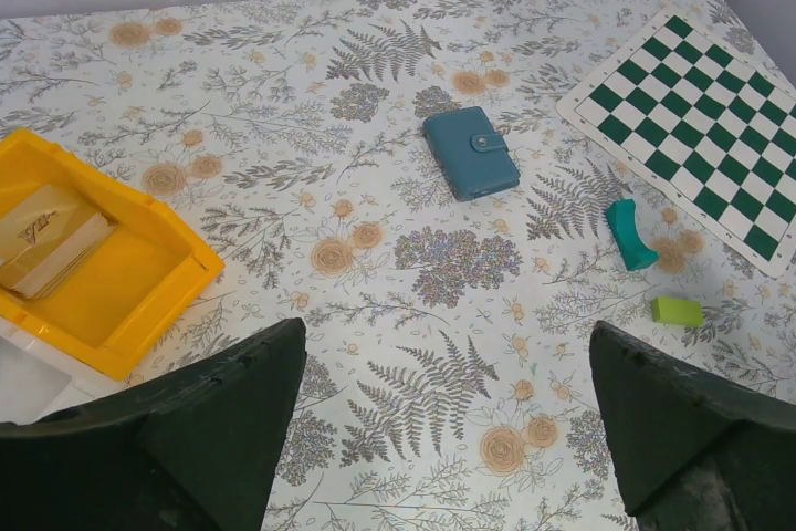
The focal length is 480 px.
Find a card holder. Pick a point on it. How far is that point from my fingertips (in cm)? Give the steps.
Where the fingertips would meet: pixel (444, 330), depth ≈ 14.9 cm
Card holder: pixel (463, 138), depth ≈ 52.4 cm
Forward = object depth − fingertip depth = 52.4 − 14.9 = 37.5 cm
Right of the fingertips ≈ 1.6 cm
Down from the fingertips ≈ -16.4 cm
Total distance = √(forward² + right² + down²) = √(37.5² + 1.6² + (-16.4)²) = 41.0 cm
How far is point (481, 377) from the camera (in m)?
0.44
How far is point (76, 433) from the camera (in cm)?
5.9
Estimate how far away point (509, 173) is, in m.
0.52
